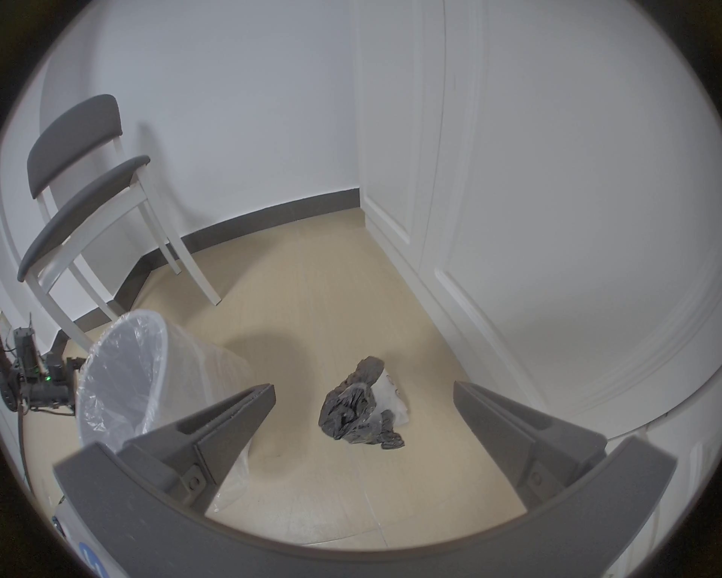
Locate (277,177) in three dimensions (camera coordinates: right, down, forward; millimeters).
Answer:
(-334, -447, 670)

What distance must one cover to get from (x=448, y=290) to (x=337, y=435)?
0.897ft

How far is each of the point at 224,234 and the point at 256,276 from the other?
0.367 m

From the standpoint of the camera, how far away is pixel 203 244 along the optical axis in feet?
2.362

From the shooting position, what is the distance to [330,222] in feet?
2.615

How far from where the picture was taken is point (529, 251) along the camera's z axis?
162mm

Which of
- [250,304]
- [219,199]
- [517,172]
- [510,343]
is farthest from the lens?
[219,199]

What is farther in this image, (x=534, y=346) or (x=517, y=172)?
(x=534, y=346)

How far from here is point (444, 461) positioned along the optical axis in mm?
246

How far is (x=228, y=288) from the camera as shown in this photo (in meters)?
0.550

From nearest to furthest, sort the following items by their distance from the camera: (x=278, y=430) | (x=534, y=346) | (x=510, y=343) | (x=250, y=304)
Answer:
1. (x=534, y=346)
2. (x=510, y=343)
3. (x=278, y=430)
4. (x=250, y=304)

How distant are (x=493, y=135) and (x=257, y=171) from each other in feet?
2.557

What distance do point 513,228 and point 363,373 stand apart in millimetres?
232

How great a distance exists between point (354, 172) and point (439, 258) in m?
0.643

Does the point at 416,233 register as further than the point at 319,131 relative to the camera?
No

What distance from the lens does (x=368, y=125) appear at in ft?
1.349

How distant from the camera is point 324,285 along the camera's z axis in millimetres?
543

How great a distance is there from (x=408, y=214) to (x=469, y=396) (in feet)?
1.225

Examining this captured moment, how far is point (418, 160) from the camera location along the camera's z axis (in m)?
0.290

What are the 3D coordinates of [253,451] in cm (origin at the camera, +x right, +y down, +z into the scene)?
(-19.6, 29.3, 26.2)

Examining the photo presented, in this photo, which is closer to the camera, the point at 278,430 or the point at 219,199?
the point at 278,430

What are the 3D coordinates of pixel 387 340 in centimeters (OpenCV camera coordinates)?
(5.6, 10.9, 41.8)

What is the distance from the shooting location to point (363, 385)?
0.654ft
